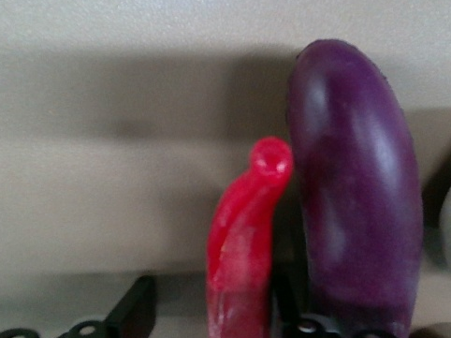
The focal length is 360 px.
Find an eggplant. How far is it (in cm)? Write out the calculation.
Position in the image: (356, 163)
Endpoints: (301, 198), (419, 184)
Span in the image = √((419 - 301)² + (198 - 184)²) = 119 px
Real span ≈ 3.9 cm
Depth = focal length × real span / span in the image = 360 × 3.9 / 119 = 11.8 cm
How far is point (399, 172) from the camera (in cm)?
11.3
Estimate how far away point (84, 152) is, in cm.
13.1
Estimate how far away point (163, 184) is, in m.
0.140
